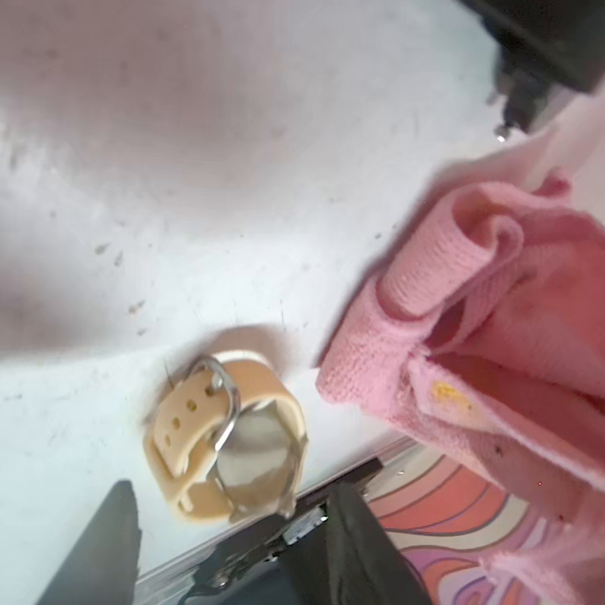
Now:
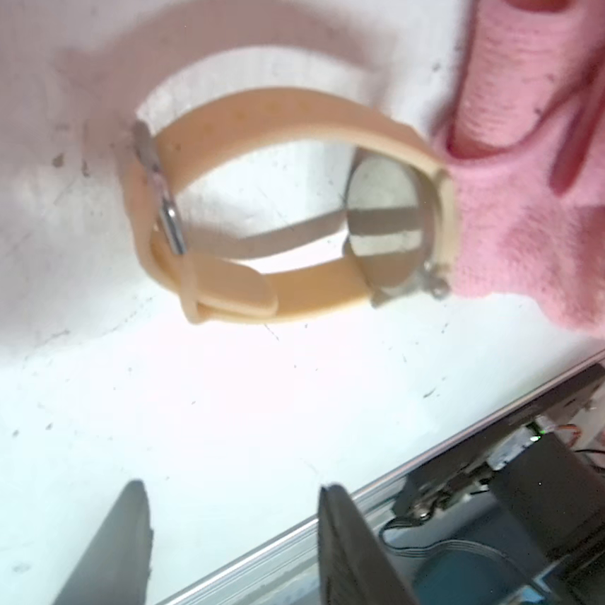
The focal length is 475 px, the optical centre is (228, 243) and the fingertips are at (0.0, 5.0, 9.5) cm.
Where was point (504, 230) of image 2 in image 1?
[393, 370]
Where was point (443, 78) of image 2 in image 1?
[380, 245]
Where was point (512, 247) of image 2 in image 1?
[388, 381]
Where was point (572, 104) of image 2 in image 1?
[454, 291]
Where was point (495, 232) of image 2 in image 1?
[389, 370]
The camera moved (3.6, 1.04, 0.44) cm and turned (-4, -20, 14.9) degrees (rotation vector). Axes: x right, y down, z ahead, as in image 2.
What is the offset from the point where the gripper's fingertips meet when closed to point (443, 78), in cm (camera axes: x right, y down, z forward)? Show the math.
In image 1: (380, 245)
Lens distortion: small
Corrected for the turn = (380, 245) rotated by (4, 20, -14.9) degrees = (584, 137)
Disparity in x = 584 - 443 = 141 px
Pixels from centre = 584 - 228 = 356 px
Depth = (focal length * move right - pixels from centre * move ahead) / disparity = (475 * 3.6 - 356 * 0.44) / 141 = (1710 - 156.64) / 141 = 1553.36 / 141 = 11.0 cm
Right of the camera ~ 5.0 cm
Down from the camera ~ -3.6 cm
Offset = (right, down, depth) - fingertips = (5.0, -3.6, 11.0) - (0.0, 5.0, 9.5) = (5.0, -8.6, 1.5) cm
Would closing now pinch that exact spot? no
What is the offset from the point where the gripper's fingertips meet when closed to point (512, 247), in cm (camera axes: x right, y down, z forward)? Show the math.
In image 1: (388, 381)
Lens distortion: small
Corrected for the turn = (388, 381) rotated by (4, 20, -14.9) degrees = (636, 293)
Disparity in x = 636 - 512 = 124 px
Pixels from centre = 636 - 228 = 408 px
Depth = (focal length * move right - pixels from centre * move ahead) / disparity = (475 * 3.6 - 408 * 0.44) / 124 = (1710 - 179.52) / 124 = 1530.48 / 124 = 12.3 cm
Right of the camera = (x - centre x) * depth / focal length = (512 - 228) * 12.3 / 475 = 7.4 cm
Down from the camera = (y - centre y) * depth / focal length = (247 - 243) * 12.3 / 475 = 0.1 cm
Offset = (right, down, depth) - fingertips = (7.4, 0.1, 12.3) - (0.0, 5.0, 9.5) = (7.4, -4.9, 2.8) cm
Would closing now pinch that exact spot? no
